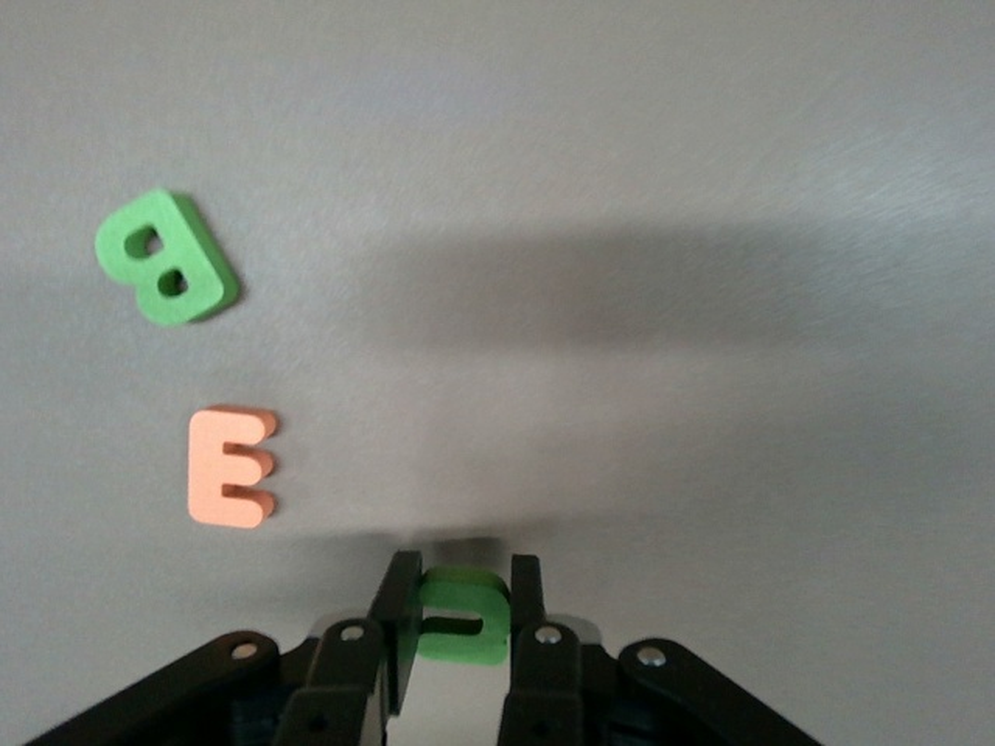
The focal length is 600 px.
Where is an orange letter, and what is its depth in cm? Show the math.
Location: (226, 467)
Edge pixels: (230, 525), (233, 406)
Span in pixels = √((233 − 230)² + (525 − 406)²) = 119 px
True span ≈ 3.3 cm
Distance = focal length × true span ÷ span in pixels = 600 × 3.3 ÷ 119 = 16.6 cm
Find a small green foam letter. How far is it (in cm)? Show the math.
Location: (184, 280)
Edge pixels: (130, 204), (195, 319)
Span in pixels = √((195 − 130)² + (319 − 204)²) = 132 px
True span ≈ 3.2 cm
Distance = focal length × true span ÷ span in pixels = 600 × 3.2 ÷ 132 = 14.5 cm
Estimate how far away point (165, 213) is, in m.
0.147
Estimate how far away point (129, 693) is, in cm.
9.8
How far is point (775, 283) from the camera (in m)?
0.156
